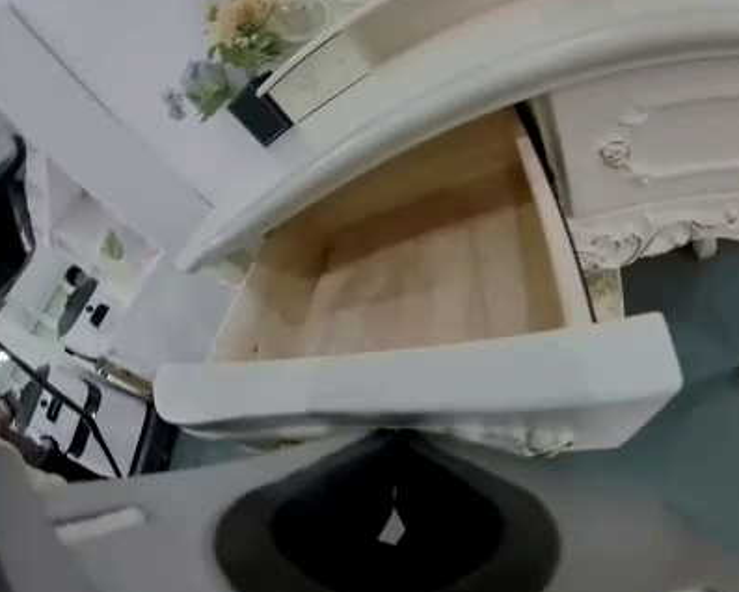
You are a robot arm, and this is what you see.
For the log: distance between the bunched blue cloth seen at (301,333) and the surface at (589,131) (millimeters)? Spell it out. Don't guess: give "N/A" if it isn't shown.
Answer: N/A
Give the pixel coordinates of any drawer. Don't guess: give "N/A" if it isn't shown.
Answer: (412,274)
